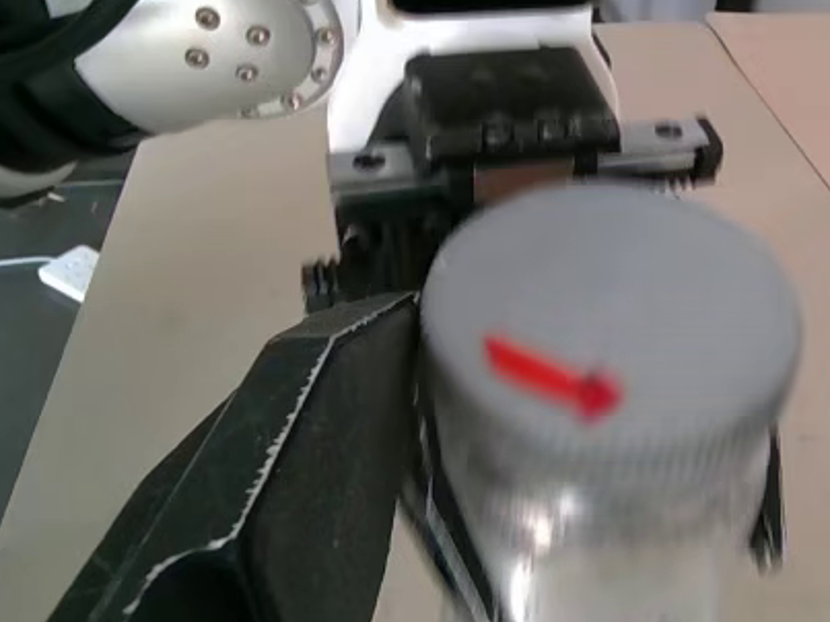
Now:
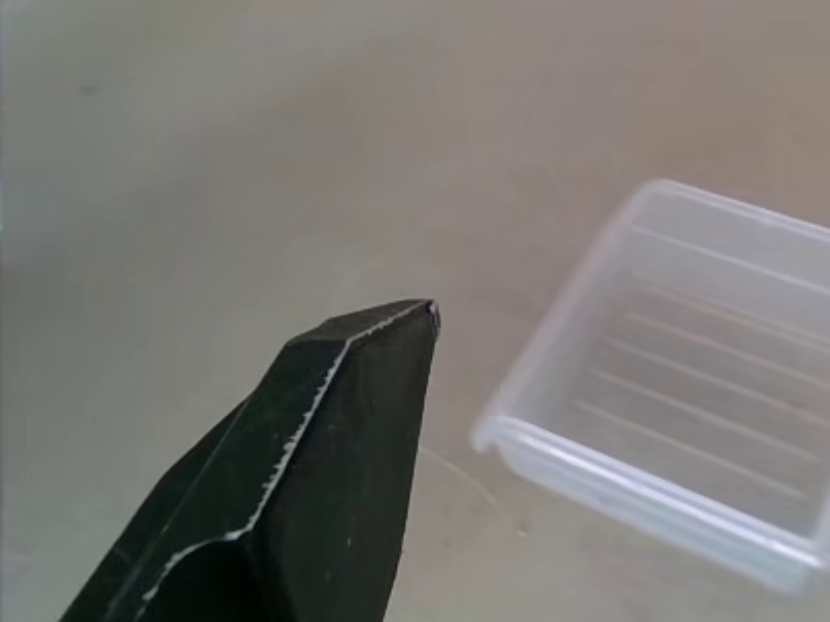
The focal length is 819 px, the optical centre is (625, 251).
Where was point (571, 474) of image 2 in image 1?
out of view
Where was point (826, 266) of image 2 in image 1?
out of view
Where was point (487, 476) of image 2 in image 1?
out of view
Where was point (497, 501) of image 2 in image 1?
out of view
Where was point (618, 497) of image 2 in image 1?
out of view
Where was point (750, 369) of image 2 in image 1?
out of view
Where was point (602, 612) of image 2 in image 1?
out of view
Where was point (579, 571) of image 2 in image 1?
out of view
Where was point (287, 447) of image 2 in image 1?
on the gripper
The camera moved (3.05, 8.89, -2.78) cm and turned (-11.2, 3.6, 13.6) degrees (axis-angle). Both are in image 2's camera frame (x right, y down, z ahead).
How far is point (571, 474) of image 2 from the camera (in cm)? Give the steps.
In image 1: out of view, so can't triangulate
Estimated depth ≈ 23.6 cm
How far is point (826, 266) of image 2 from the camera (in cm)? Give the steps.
In image 1: out of view, so can't triangulate
Estimated depth ≈ 26.3 cm
